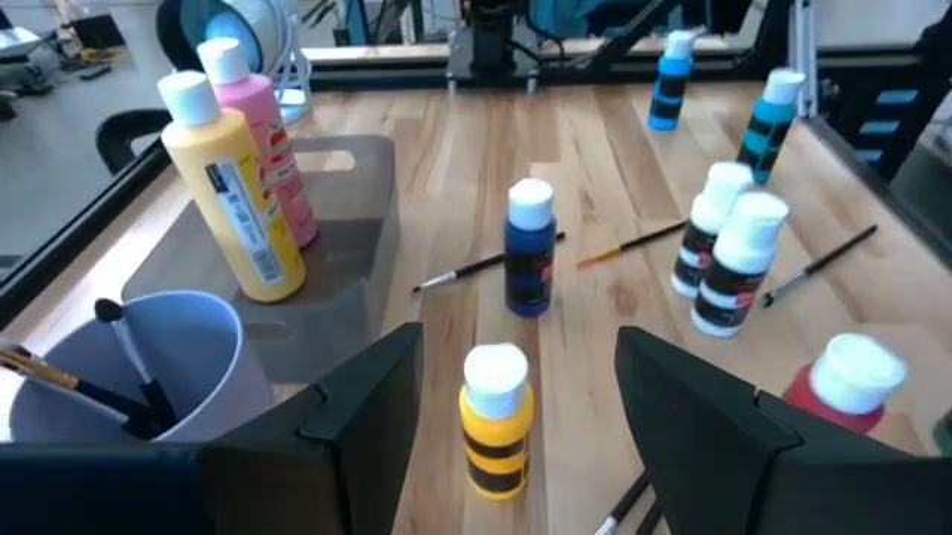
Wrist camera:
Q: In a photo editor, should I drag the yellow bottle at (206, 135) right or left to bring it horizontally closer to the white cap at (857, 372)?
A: right
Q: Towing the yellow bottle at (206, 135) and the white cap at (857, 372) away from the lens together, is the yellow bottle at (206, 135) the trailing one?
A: no
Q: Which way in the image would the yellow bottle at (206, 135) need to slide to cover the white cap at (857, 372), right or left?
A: right
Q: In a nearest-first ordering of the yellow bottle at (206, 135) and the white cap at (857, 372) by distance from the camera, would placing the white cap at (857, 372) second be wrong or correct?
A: wrong
